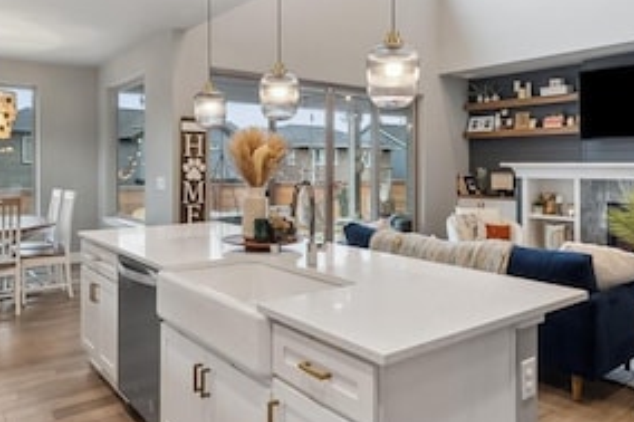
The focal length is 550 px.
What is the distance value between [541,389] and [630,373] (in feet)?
2.08

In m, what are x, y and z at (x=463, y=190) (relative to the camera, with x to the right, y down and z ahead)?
(2.05, -0.34, 7.84)

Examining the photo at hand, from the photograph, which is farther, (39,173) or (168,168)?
(39,173)

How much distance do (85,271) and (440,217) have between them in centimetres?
510

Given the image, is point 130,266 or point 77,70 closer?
point 130,266

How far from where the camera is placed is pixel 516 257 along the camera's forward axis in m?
3.14

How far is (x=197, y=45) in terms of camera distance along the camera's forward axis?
509cm

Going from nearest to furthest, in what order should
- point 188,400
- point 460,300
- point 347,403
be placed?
point 347,403
point 460,300
point 188,400

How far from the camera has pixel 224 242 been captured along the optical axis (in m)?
3.21

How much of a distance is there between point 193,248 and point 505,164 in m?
5.64

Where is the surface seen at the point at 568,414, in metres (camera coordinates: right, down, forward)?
(1.35, 1.06, 3.16)

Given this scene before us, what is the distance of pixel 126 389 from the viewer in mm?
3029

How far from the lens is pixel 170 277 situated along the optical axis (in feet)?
7.85

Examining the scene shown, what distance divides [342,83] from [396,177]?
164 centimetres

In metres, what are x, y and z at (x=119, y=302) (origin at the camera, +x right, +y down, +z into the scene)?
(-1.08, 0.47, 3.05)

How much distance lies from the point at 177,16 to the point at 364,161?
322 centimetres

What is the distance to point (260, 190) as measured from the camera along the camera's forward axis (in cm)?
313

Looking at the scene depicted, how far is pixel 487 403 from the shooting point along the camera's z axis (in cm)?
176

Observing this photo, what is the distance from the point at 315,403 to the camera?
1.66 m

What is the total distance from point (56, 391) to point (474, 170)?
6304mm

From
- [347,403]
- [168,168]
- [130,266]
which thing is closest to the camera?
[347,403]

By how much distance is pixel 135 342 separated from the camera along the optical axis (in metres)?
2.88
